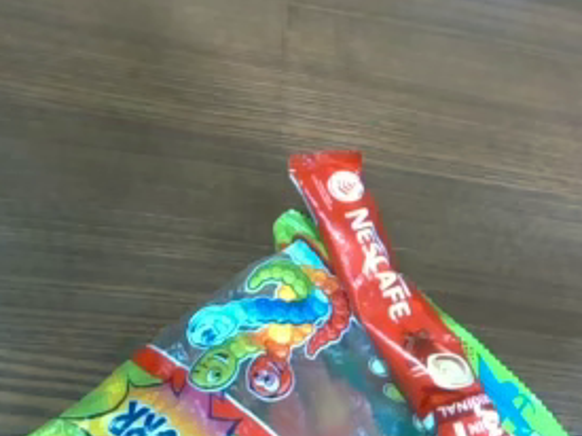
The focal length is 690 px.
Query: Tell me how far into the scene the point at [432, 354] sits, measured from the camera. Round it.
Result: 25 cm
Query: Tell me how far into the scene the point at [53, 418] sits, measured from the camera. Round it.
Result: 23 cm
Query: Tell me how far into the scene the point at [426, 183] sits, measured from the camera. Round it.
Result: 34 cm
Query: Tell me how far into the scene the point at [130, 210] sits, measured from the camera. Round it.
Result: 29 cm
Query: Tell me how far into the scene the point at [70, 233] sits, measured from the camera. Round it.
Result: 27 cm
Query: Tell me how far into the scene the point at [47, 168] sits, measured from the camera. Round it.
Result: 29 cm
